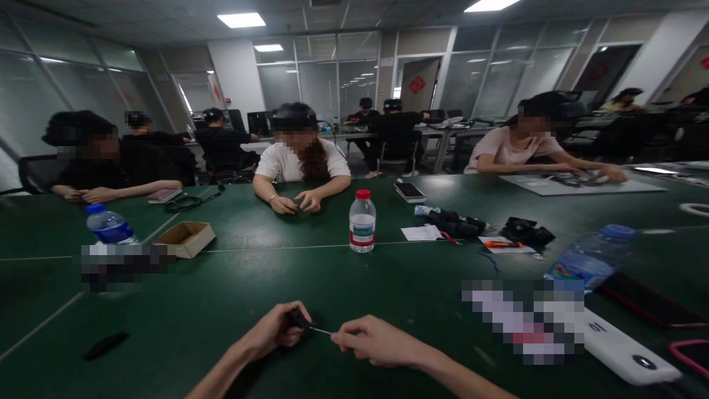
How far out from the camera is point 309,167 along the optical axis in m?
1.079

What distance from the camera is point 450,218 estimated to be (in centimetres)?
75.7

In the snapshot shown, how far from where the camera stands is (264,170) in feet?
3.497

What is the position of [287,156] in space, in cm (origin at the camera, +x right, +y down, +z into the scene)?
(-33.9, -28.8, 111.2)

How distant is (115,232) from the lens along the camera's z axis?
47.0 centimetres

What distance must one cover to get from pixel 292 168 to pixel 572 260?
1029 millimetres

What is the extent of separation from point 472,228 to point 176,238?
2.953ft

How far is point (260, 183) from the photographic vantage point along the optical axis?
99.8 centimetres

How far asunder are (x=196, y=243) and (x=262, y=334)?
0.424 metres

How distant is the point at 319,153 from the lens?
1057 mm

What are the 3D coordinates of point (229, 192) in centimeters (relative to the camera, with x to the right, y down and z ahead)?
(-59.3, -4.4, 101.0)

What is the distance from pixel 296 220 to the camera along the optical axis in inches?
31.45

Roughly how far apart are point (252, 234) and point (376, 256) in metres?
0.400

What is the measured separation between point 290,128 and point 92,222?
0.744 metres

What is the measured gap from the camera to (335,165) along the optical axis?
108.6 centimetres

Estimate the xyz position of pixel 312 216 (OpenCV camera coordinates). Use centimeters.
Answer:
(-16.1, 8.3, 83.8)

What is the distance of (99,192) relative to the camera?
94.9 cm

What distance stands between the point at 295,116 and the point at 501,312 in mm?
987
